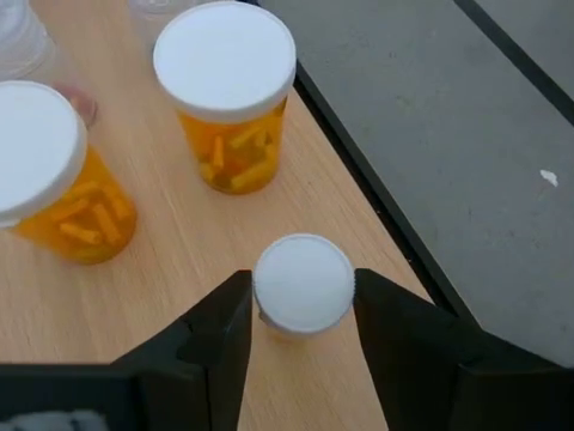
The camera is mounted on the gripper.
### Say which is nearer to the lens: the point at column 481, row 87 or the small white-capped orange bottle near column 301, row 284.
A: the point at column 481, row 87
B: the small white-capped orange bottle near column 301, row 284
B

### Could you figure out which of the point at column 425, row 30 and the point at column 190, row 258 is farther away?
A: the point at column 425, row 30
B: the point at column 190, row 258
A

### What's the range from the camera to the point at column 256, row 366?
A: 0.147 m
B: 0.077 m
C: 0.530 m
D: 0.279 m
A

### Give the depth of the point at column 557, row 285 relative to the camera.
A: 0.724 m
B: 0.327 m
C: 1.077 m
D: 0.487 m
C

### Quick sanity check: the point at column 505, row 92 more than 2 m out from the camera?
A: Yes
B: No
B

